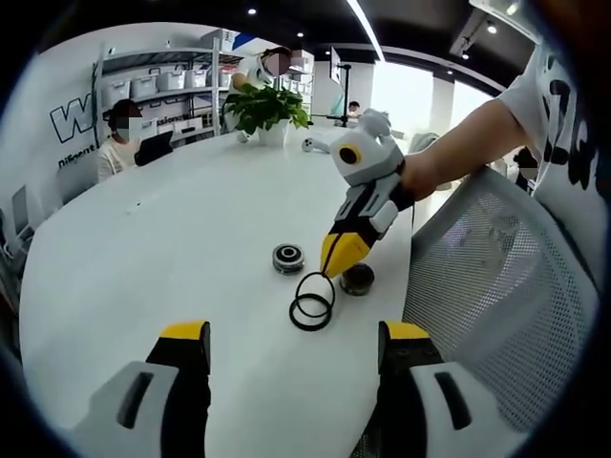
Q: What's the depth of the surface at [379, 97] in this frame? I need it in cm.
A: 407.1 cm
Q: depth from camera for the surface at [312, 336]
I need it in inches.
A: 7.4 in
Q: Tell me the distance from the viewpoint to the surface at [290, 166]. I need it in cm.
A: 61.2 cm
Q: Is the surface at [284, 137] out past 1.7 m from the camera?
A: nope
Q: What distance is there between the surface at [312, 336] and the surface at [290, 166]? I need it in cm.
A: 53.0 cm
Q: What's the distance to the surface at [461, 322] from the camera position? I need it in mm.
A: 156 mm
